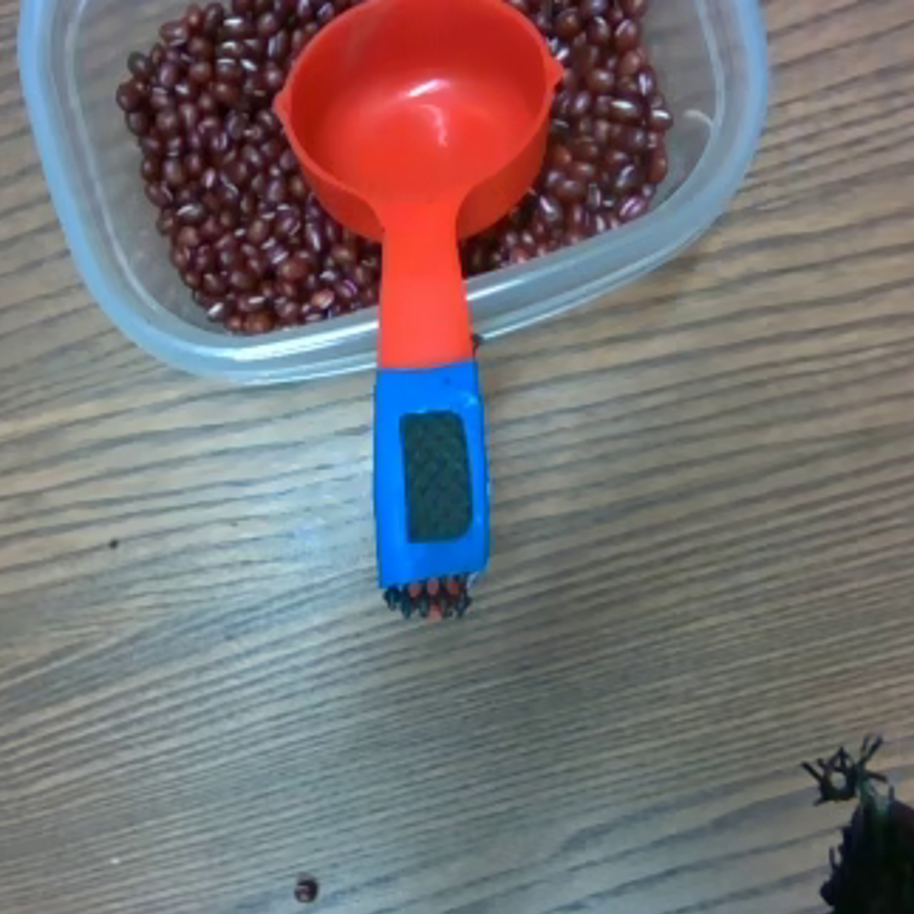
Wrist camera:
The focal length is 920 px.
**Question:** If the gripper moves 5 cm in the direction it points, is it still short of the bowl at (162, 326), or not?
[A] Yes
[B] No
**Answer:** A

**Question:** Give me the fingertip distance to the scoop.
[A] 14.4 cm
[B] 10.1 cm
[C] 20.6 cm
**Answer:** C

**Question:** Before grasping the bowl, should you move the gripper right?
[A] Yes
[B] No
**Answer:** B

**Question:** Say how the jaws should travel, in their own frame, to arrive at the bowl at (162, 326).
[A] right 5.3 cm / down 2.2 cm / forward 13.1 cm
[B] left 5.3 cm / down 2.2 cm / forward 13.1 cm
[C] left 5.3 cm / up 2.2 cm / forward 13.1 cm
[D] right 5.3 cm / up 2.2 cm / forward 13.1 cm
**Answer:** C

